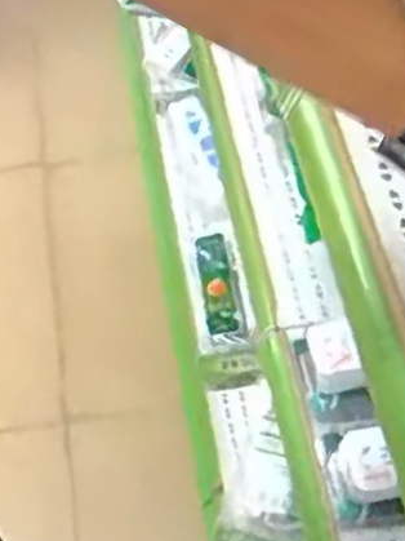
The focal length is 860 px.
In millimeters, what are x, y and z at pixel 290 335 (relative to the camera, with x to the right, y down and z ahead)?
(89, 66, 876)

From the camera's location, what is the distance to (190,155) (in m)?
1.46

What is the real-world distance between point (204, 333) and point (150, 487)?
29.5cm

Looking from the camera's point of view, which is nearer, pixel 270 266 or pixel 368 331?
pixel 368 331

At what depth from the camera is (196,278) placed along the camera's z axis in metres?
1.35

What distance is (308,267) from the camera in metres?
0.93

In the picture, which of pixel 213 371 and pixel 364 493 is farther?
pixel 213 371

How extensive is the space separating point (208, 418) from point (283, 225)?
38.6cm

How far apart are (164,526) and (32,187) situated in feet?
2.81

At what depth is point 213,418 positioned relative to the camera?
1.23 meters

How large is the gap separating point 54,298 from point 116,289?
124 mm

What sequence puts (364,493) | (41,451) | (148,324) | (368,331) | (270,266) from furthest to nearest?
(148,324) → (41,451) → (270,266) → (364,493) → (368,331)

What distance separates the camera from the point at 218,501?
3.712 ft

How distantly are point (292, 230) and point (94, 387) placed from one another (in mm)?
679

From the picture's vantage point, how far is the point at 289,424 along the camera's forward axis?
830mm

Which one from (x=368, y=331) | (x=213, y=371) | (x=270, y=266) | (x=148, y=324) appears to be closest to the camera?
(x=368, y=331)

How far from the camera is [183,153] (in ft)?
4.84

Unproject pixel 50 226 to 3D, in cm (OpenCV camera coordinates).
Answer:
(-32.3, -9.2, 182.4)

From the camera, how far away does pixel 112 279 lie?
1.68 metres

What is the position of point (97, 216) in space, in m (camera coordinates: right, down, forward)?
(-0.220, -0.112, 1.792)

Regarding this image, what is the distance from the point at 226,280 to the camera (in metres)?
1.33

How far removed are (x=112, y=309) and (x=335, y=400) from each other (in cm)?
87.7
